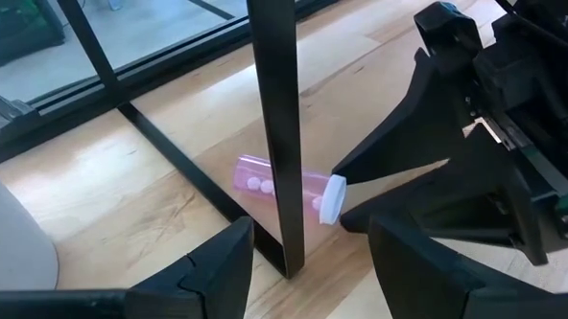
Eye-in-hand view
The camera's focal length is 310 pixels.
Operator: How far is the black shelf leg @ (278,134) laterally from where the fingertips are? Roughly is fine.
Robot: Should be 0.01m to the left.
